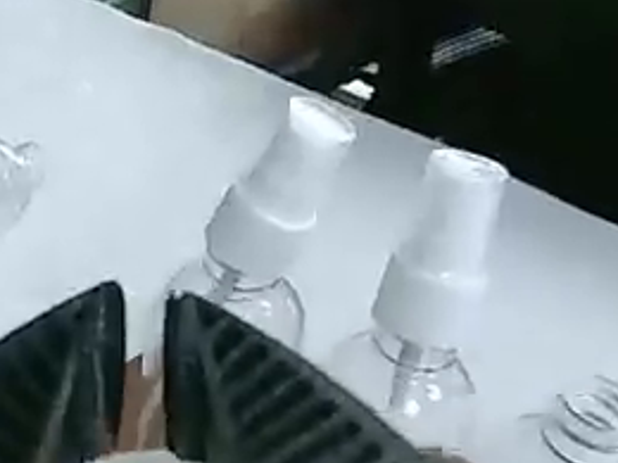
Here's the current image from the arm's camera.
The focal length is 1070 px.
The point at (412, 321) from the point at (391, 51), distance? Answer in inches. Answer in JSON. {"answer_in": 20.7}
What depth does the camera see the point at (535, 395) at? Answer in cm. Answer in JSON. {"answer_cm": 41.8}
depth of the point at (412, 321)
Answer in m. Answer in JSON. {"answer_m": 0.250}
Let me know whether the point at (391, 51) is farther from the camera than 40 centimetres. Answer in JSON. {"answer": true}
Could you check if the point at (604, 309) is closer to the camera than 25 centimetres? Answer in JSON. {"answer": false}
